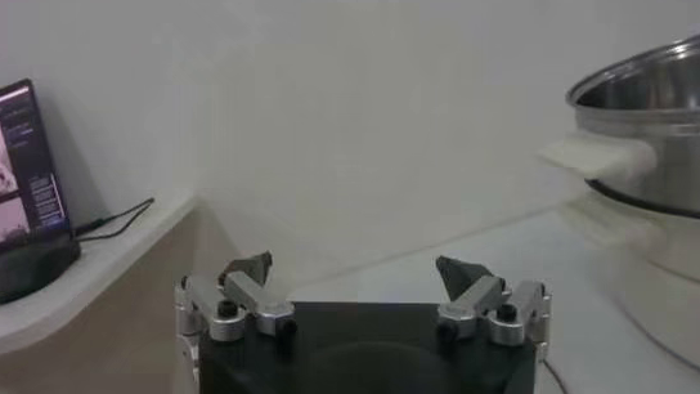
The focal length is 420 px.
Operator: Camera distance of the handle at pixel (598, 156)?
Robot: 30.0 cm
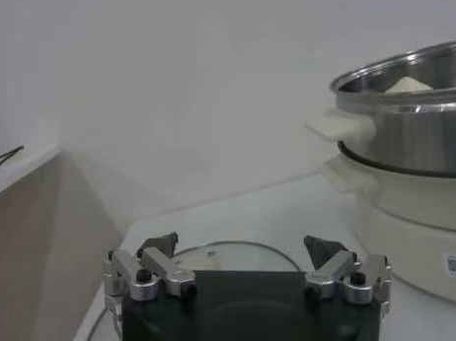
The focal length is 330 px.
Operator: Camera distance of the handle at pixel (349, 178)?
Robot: 34.8 cm
